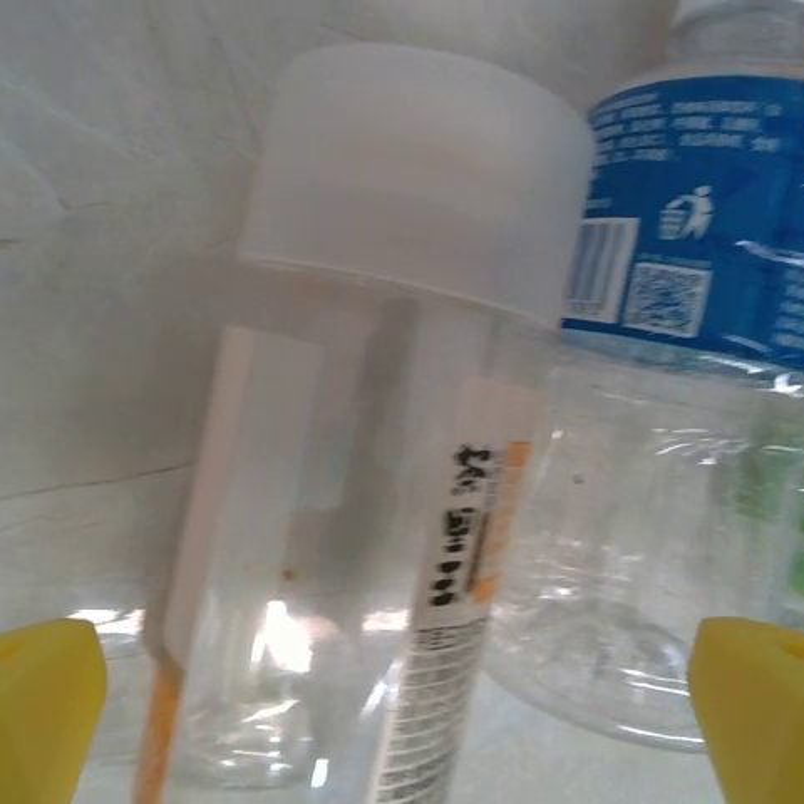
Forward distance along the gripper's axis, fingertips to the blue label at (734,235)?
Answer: Counting only the direction the gripper points, the blue label at (734,235) is ahead of the jaw tips by 4.2 cm.
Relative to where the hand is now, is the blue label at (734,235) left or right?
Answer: The blue label at (734,235) lies to the gripper's right.
